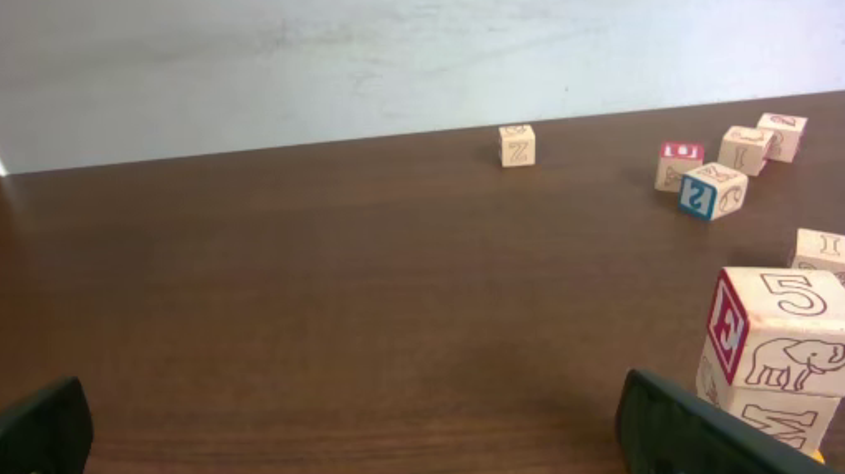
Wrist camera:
(1) How far left/right must the TCP travel to sit in line with the butterfly block located at 678,153 in mm? Just the number. Count right as positive.
Solution: 258
(2) How much further along its pointing direction must the tool tip go to reach the level of the butterfly block located at 678,153 in mm? Just the number.
Solution: 338
